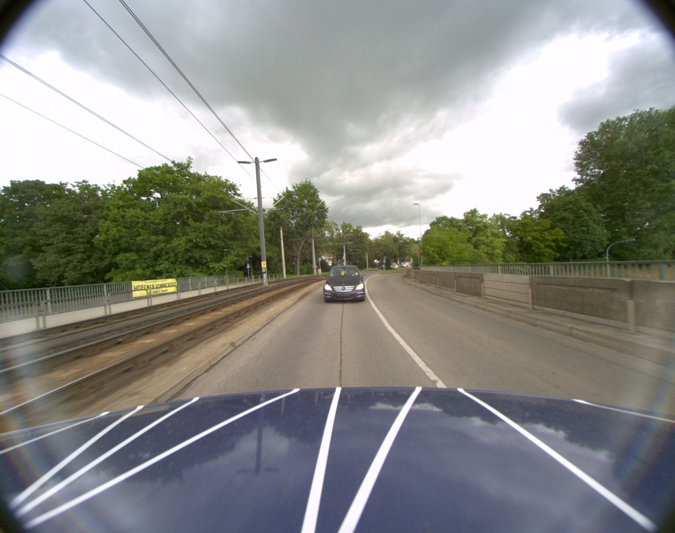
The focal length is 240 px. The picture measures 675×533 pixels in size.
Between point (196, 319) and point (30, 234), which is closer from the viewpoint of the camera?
point (196, 319)

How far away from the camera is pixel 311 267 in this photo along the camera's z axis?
48.9m

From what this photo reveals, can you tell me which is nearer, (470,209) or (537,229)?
(470,209)

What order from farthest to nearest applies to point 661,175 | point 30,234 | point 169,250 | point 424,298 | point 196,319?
point 661,175 > point 30,234 > point 169,250 > point 424,298 > point 196,319

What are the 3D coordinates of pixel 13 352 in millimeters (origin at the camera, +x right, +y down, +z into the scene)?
(-7506, 1917, 5469)

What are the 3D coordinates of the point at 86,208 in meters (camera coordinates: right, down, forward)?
(-31.16, -7.52, 29.26)

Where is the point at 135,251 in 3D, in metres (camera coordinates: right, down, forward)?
(-20.84, -1.82, 24.27)

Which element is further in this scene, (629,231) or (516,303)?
(629,231)

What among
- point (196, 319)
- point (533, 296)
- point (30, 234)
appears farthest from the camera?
point (30, 234)

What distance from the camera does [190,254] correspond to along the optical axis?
23273mm

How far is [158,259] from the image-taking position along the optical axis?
77.8 feet

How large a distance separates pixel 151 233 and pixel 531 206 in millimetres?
92026

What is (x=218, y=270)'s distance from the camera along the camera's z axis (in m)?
24.7

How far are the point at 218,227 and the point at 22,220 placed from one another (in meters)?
28.9

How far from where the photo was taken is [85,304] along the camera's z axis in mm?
13840

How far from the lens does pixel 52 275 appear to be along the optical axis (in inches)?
1131

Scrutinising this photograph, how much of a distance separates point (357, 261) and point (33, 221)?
214 feet

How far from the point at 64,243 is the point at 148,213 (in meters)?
12.4

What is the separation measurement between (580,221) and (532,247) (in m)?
9.99

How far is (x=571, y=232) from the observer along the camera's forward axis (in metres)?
49.5

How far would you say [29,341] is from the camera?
6068 mm

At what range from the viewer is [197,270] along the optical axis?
24.7 meters

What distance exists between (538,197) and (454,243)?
180 feet
